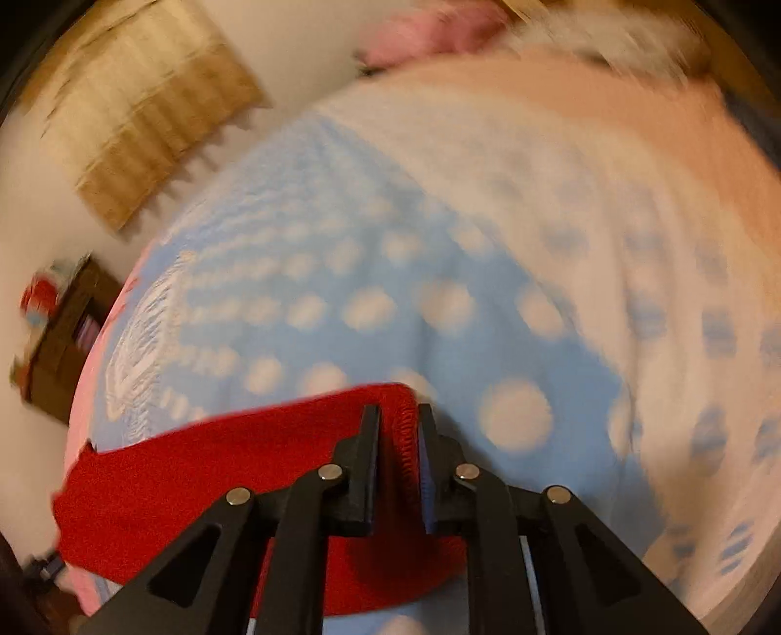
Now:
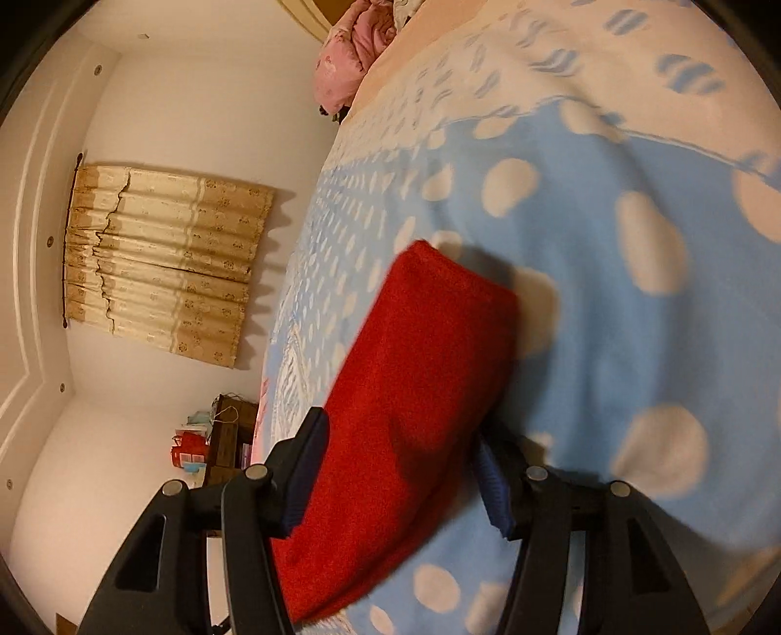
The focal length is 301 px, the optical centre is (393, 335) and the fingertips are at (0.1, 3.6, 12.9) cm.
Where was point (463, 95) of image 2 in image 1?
[531, 219]
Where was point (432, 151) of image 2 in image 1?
[455, 246]
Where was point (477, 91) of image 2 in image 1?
[548, 234]
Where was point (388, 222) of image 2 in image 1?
[355, 267]
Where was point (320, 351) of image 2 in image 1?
[203, 315]
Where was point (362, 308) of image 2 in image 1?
[274, 334]
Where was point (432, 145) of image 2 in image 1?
[459, 238]
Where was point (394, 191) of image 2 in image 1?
[383, 237]
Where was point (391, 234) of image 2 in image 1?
[351, 284]
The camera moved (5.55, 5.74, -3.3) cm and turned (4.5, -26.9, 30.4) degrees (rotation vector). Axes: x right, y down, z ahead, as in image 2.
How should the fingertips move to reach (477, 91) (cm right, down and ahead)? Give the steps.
Same point in image 1: (548, 234)
Lens distortion: large, but it mostly cancels out here
Corrected for the turn = (548, 234) rotated by (-4.5, 26.9, -30.4) degrees = (670, 94)
Parallax in x = 670 - 477 = 193 px
Pixels from centre = 670 - 393 = 277 px
Depth = (focal length * move right - pixels from centre * move ahead) / parallax = (301 * 5.55 - 277 * (-3.3)) / 193 = (1670.55 - (-914.1)) / 193 = 2584.65 / 193 = 13.4 cm
Right of the camera ≈ 5.2 cm
Down from the camera ≈ -15.2 cm
From the fingertips = (right, down, depth) - fingertips = (5.2, -15.2, 13.4) - (0.1, 3.6, 12.9) = (5.1, -18.8, 0.5) cm
Would the fingertips close on that exact spot? no
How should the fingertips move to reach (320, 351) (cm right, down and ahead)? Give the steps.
Same point in image 1: (203, 315)
Lens distortion: too large to triangulate
Depth ≈ 37.6 cm
Right of the camera ≈ -9.3 cm
Down from the camera ≈ 2.0 cm
From the fingertips = (right, down, depth) - fingertips = (-9.3, 2.0, 37.6) - (0.1, 3.6, 12.9) = (-9.4, -1.6, 24.7) cm
Would the fingertips close on that exact spot? no
